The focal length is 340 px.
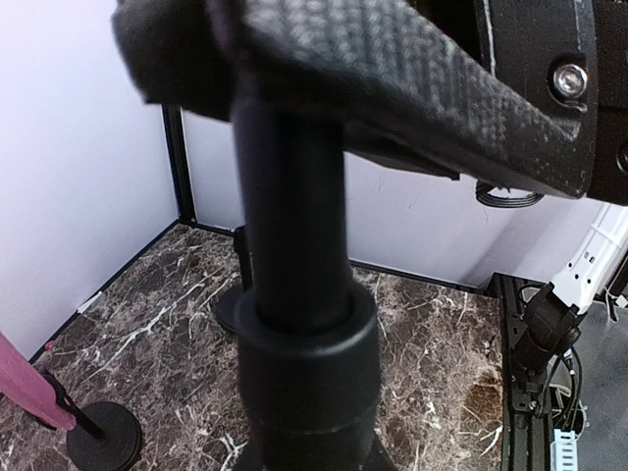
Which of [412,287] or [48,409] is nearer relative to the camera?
[48,409]

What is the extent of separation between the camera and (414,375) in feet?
1.433

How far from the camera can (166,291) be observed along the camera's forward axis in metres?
0.566

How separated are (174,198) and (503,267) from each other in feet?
2.471

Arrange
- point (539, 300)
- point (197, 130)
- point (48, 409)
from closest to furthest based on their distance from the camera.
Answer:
point (48, 409)
point (539, 300)
point (197, 130)

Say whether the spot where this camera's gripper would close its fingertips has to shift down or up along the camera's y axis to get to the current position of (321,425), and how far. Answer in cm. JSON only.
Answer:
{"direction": "up", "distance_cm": 2.8}

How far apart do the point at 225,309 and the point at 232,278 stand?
3.57 inches

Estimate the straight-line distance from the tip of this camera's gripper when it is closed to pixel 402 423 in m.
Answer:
0.360

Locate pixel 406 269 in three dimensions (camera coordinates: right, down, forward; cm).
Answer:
(21.3, 6.9, 68.8)

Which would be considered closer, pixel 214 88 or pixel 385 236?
pixel 214 88

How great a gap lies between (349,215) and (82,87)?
55.5 cm

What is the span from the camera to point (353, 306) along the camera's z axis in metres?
0.042

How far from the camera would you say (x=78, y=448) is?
29.8 cm

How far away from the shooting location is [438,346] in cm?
47.6

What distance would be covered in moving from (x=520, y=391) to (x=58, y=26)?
2.920 feet

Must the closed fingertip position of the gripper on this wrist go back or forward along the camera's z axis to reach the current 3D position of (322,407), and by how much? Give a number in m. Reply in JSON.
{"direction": "back", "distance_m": 0.052}

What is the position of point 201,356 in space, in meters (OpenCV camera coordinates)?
(-0.154, 0.177, 0.460)

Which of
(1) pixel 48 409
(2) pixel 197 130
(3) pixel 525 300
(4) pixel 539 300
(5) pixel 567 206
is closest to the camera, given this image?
(1) pixel 48 409

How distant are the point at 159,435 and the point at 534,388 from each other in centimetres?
52.4

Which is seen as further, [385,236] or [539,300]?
[385,236]

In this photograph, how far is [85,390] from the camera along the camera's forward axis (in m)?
0.387

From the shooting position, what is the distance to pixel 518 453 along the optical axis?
0.315 metres

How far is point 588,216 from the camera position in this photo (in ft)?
1.579

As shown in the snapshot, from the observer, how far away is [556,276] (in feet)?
1.161

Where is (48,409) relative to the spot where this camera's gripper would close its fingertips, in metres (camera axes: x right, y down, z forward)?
(-0.210, 0.085, 0.098)

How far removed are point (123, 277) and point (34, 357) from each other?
0.784 ft

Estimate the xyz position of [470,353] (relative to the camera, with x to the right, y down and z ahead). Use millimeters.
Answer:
(257, 182, 462)
